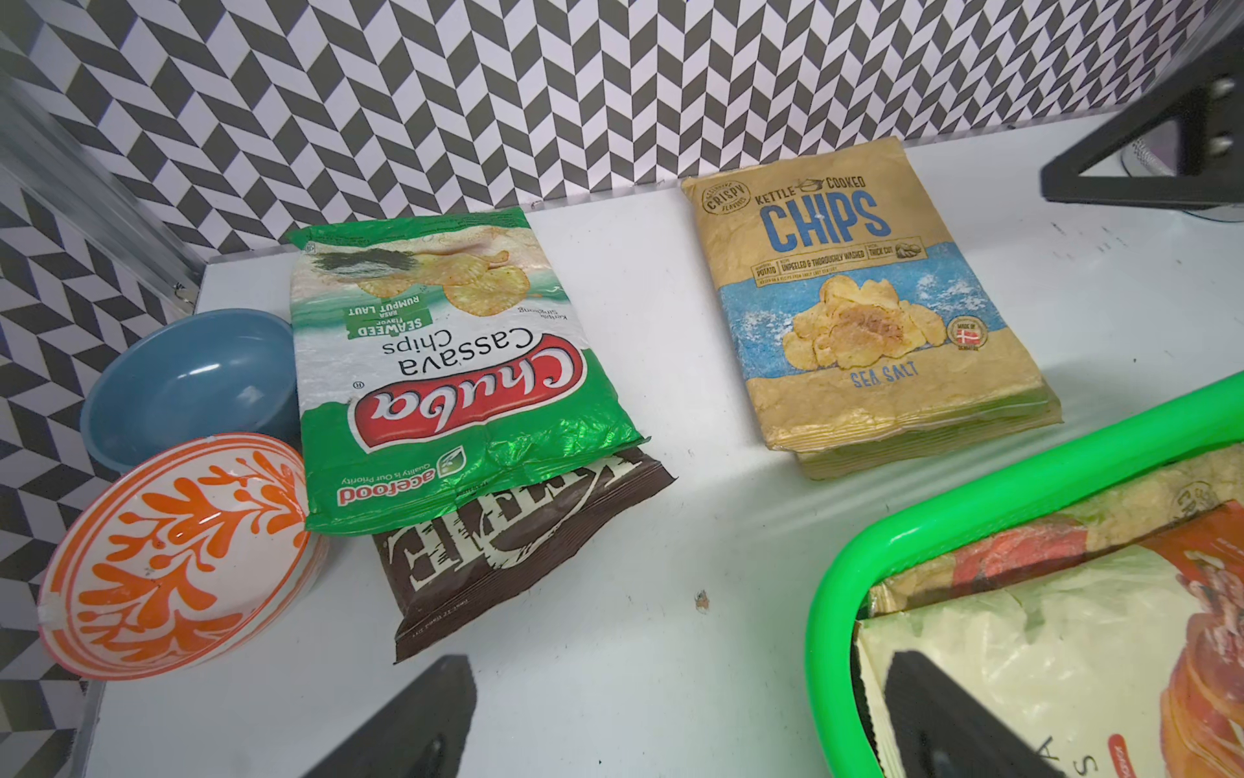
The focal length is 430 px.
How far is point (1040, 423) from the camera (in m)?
0.336
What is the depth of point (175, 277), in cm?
38.7
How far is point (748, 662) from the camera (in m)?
0.262
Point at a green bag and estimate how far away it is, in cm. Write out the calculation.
Location: (460, 398)
Edge pixels: (298, 383), (595, 357)
Span in the image = sqrt((595 - 298)^2 + (383 - 357)^2) = 298 px
True span ≈ 20.0 cm
Depth = focal length * true span / span in the image = 430 * 20.0 / 298 = 28.9 cm
